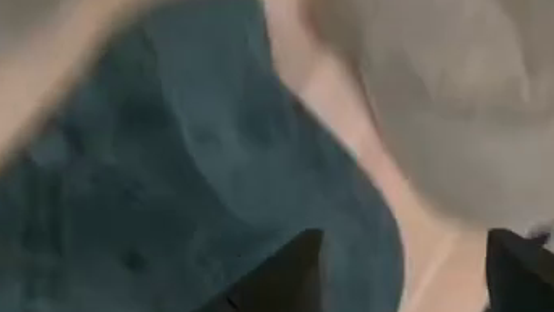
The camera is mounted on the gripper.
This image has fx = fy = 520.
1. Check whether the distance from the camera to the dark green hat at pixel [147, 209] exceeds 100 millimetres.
Yes
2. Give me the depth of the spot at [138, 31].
228 millimetres
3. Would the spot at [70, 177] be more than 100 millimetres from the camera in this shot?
Yes
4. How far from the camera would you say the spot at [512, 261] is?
83 millimetres
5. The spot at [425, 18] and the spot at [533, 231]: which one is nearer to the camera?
The spot at [425, 18]
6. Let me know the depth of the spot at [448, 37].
213 millimetres
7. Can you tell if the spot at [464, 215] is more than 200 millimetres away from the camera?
Yes
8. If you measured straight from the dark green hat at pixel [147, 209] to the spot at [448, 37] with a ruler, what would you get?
154 millimetres
